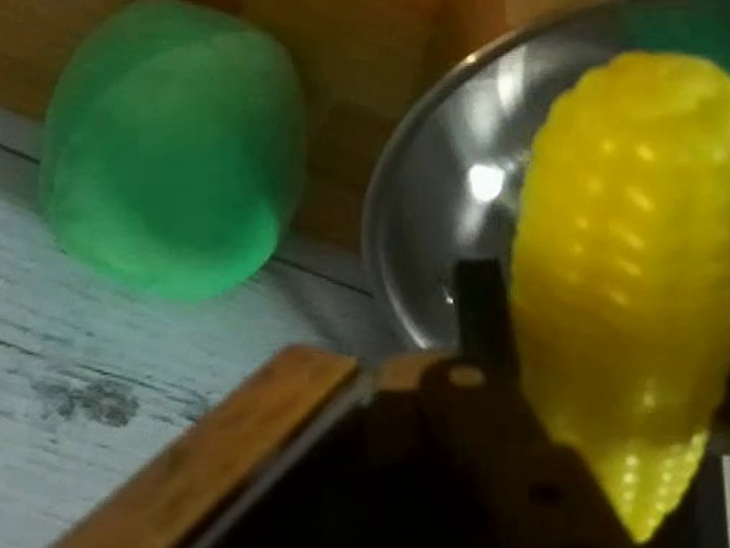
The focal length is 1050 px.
the depth at the spot at (300,370)? Reply in plain English.
Roughly 12.5 cm from the viewpoint.
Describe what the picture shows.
A yellow corn cob, apparently a toy, is by the gripper in front of a shiny metal bowl, with a rounded green object to the left on a pale wood-patterned surface.
which is deeper the yellow cob at (641,218) or the spot at (197,279)
Reply in plain English.
The spot at (197,279) is further away.
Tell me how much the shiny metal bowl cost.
I can't tell the price of the metal bowl from the photo.
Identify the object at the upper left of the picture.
It is a translucent green, rounded object that looks like a cup or a block.
